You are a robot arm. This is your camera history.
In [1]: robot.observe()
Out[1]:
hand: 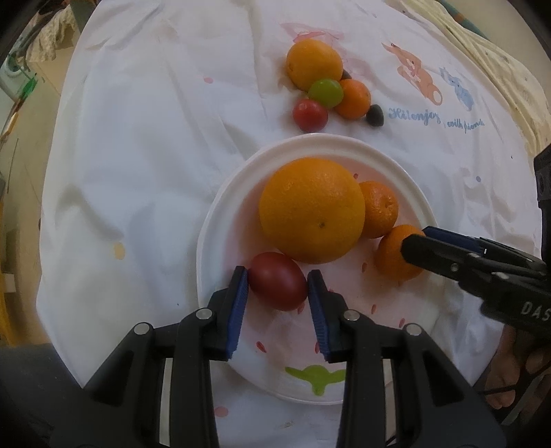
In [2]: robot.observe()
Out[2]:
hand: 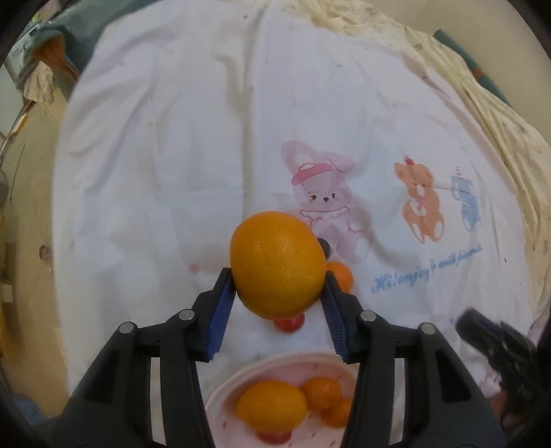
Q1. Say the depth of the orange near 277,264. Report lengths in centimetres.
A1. 9.5 cm

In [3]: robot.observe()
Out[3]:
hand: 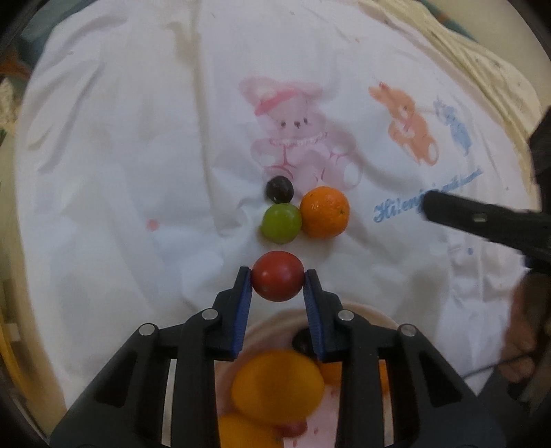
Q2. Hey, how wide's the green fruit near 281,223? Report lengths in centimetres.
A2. 3.0 cm

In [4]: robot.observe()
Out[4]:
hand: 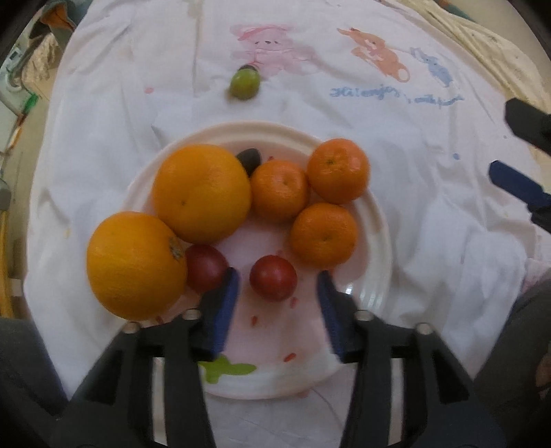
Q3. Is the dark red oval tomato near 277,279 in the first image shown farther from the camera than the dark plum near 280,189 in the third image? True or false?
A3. false

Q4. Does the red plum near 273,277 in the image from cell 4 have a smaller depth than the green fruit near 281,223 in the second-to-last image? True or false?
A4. true

